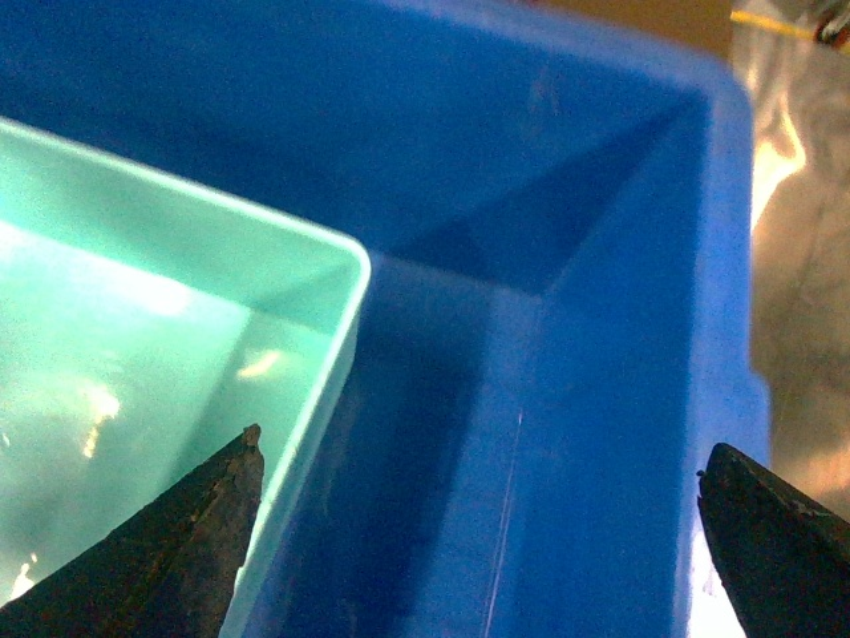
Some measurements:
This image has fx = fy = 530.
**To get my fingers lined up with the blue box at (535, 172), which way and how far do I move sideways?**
3.2 centimeters to the right

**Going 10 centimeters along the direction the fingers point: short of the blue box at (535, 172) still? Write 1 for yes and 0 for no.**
1

